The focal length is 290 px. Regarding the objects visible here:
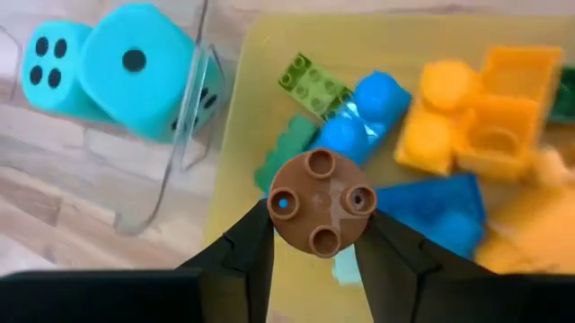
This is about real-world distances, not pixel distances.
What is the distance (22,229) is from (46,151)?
0.111m

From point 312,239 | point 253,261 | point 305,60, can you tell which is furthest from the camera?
point 305,60

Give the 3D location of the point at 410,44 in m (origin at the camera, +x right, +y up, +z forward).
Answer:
(0.088, 0.086, 0.209)

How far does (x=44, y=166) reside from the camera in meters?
0.377

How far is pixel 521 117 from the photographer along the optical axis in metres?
0.147

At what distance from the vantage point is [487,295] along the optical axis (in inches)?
1.69

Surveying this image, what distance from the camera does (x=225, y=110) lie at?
278mm

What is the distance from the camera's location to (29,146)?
39.1 cm

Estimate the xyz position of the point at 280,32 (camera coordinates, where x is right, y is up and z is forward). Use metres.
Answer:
(-0.005, 0.094, 0.208)

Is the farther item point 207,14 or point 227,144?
point 207,14

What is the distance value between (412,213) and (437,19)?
5.68 inches

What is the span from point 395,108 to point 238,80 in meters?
0.104

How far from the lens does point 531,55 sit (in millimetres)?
149

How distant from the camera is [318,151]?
9.1cm

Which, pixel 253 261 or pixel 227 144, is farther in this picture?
pixel 227 144

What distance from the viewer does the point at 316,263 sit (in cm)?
23.8

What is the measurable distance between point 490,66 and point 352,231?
0.446 ft

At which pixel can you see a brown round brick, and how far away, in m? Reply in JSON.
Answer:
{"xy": [321, 202], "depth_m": 0.089}
